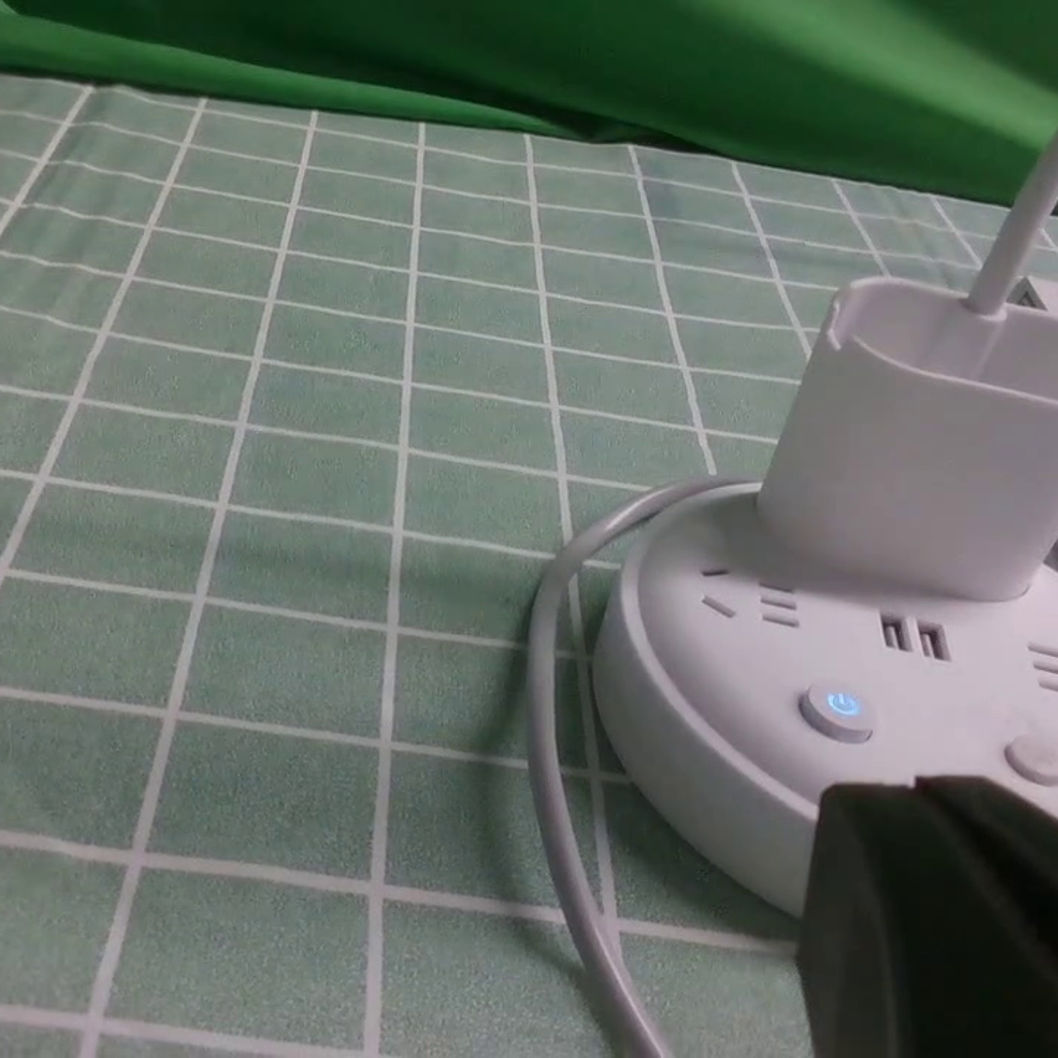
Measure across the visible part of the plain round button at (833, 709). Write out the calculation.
True size ≈ 1.5 cm
Endpoints: (802, 694), (871, 729)
Apparent size = sqrt((871 - 802)^2 + (729 - 694)^2) = 77 px
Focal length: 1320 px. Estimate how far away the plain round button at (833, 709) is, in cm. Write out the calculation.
Depth = focal length * true size / apparent size = 1320 * 1.5 / 77 = 25.7 cm
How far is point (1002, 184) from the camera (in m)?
0.627
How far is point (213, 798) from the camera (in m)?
0.280
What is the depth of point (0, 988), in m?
0.239
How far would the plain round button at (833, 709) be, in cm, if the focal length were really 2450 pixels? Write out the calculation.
Depth = focal length * true size / apparent size = 2450 * 1.5 / 77 = 47.7 cm
